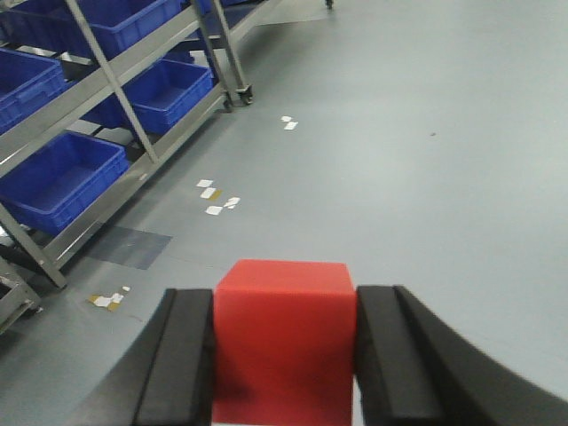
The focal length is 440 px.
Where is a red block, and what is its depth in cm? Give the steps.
Pixel: (285, 347)
Endpoints: (215, 341), (354, 345)
Size in pixels = √((354 - 215)² + (345 - 341)²) = 139 px
Actual size ≈ 3.3 cm
Depth = focal length · actual size / size in pixels = 440 · 3.3 / 139 = 10.4 cm
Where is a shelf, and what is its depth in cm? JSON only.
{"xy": [133, 63], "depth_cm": 155.9}
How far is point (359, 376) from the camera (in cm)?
10.5
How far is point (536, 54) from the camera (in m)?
2.133
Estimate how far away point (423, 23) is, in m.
2.731
